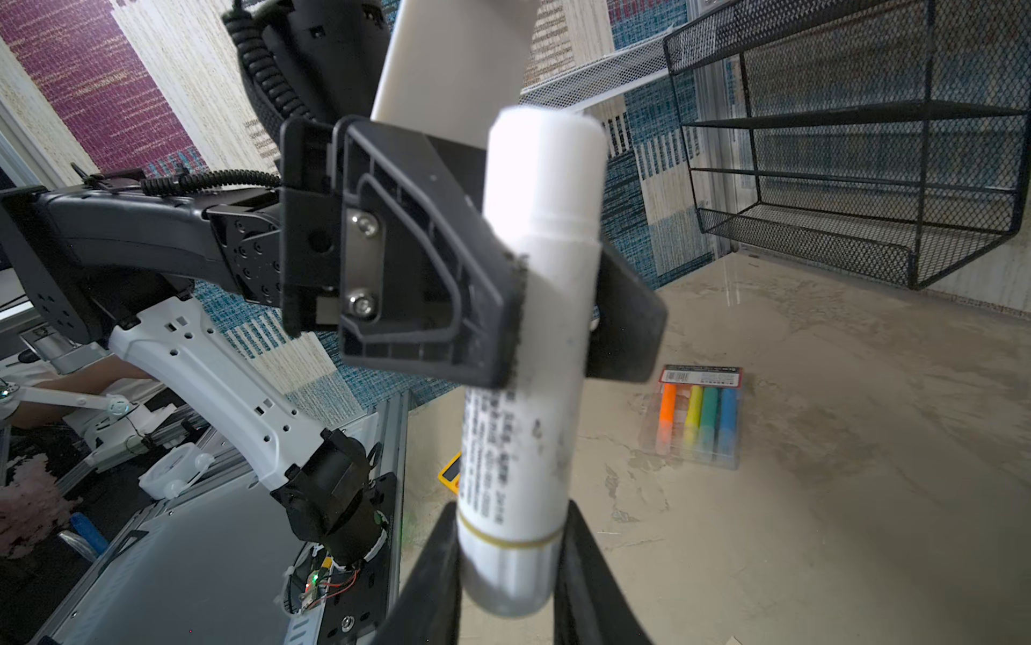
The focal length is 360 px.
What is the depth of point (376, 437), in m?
0.637
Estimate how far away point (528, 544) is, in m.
0.071
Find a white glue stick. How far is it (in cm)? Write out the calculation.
Pixel: (545, 149)
Endpoints: (507, 615), (552, 110)
Apparent size = √((552 − 507)² + (615 − 110)²) = 507 px
Actual size ≈ 8.9 cm
Distance from the camera = focal length × actual size ÷ apparent size = 360 × 8.9 ÷ 507 = 6.3 cm
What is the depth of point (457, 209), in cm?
6.9
